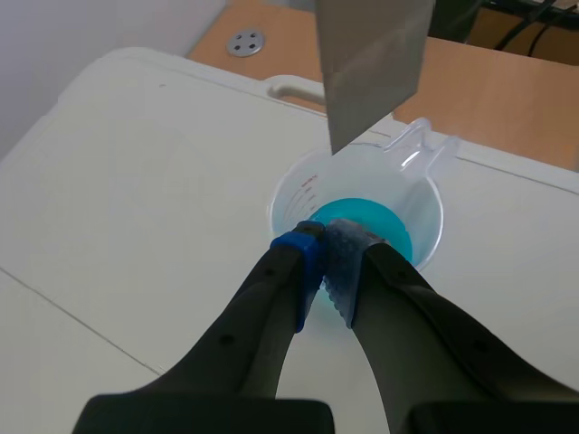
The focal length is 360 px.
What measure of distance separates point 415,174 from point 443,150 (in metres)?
0.098

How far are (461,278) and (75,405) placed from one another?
29.5 cm

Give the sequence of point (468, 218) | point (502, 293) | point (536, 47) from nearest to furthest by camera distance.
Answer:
point (502, 293)
point (468, 218)
point (536, 47)

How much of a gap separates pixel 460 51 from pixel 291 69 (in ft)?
0.993

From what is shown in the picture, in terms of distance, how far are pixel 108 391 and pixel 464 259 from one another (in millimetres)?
277

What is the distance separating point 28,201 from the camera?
346mm

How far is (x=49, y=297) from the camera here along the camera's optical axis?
29.9 centimetres

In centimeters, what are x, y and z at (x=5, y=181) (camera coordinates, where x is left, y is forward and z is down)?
(29.5, 36.2, -4.4)

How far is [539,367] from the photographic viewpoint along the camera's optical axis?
219 mm

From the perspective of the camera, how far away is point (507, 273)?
9.68 inches

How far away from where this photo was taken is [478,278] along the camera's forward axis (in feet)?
0.814

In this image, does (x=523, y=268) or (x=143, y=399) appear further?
(x=523, y=268)

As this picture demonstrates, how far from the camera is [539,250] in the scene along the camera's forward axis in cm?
24.8

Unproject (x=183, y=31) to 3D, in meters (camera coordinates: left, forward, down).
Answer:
(0.211, 0.682, -0.373)

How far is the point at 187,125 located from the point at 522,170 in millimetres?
300

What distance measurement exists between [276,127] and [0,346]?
298mm

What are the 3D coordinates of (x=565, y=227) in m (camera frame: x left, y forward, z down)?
(-0.196, 0.252, 0.003)

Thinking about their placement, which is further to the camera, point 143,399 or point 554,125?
point 554,125

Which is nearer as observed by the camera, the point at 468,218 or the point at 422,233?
the point at 422,233

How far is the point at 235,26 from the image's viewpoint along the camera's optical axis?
753 mm

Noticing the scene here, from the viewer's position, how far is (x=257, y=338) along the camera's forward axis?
71 mm

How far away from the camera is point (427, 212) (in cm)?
21.0

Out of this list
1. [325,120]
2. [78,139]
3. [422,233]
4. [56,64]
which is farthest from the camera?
[56,64]
